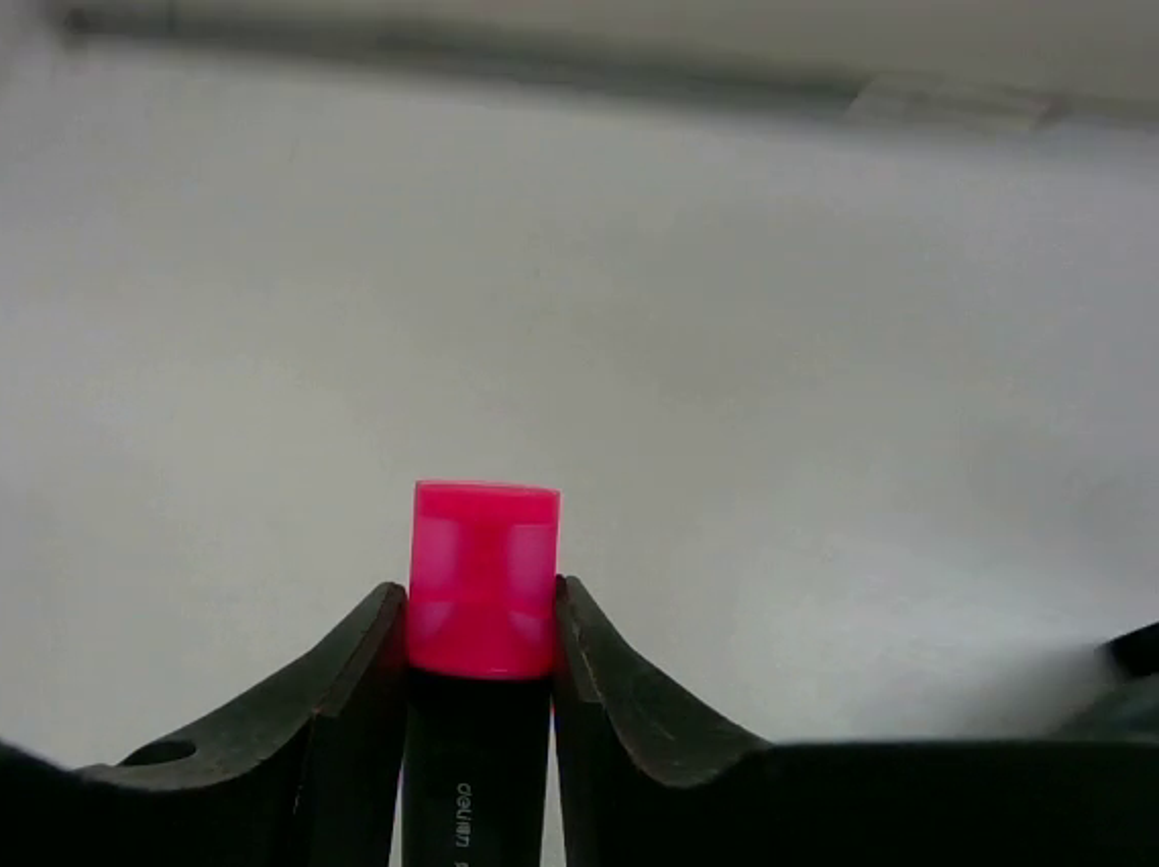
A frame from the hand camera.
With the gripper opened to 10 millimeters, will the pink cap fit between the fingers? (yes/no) No.
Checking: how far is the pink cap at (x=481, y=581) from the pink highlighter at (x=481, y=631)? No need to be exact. 8 millimeters.
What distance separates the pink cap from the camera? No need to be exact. 132 millimeters.
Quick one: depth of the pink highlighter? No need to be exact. 130 millimeters.
